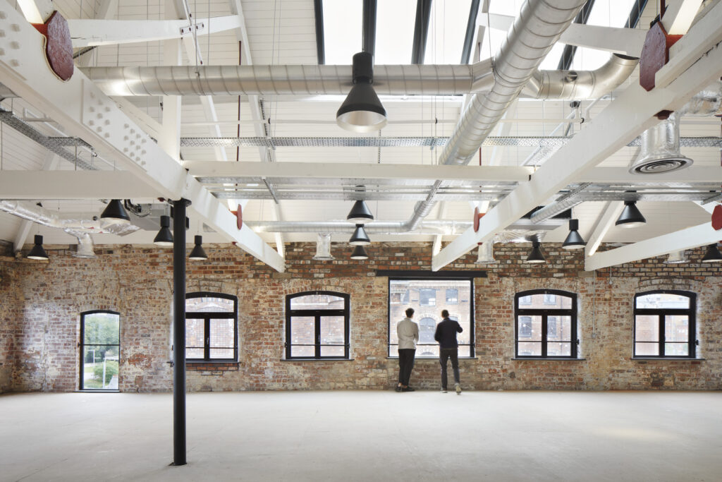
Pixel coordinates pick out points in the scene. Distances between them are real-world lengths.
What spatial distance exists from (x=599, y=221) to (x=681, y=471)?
242 inches

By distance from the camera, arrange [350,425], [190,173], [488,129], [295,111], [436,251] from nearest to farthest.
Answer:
[488,129]
[190,173]
[350,425]
[295,111]
[436,251]

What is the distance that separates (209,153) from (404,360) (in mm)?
5336

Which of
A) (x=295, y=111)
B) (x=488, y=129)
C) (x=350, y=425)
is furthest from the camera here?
(x=295, y=111)

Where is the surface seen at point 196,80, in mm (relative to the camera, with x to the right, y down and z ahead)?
(-1281, -1245, 4094)

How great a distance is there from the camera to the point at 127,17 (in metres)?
7.61

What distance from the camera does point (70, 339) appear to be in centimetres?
1070

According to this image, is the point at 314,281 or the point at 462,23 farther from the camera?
the point at 314,281

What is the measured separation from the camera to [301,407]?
855cm

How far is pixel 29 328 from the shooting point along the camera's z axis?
10.8 m

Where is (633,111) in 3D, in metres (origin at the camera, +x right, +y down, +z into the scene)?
(1.66, -0.79, 3.21)

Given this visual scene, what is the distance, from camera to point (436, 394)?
9.98 meters

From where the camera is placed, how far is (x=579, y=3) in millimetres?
2553

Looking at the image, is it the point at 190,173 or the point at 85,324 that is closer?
the point at 190,173

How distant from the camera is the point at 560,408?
855cm

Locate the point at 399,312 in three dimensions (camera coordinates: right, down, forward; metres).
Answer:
(0.80, 1.50, 11.01)

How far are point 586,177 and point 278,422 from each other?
517 centimetres

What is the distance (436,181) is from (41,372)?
9.40 m

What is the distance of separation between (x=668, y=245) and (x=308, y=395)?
6.50 m

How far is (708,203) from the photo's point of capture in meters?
6.60

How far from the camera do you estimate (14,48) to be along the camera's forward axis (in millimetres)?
2422

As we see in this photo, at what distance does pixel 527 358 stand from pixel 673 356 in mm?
3037
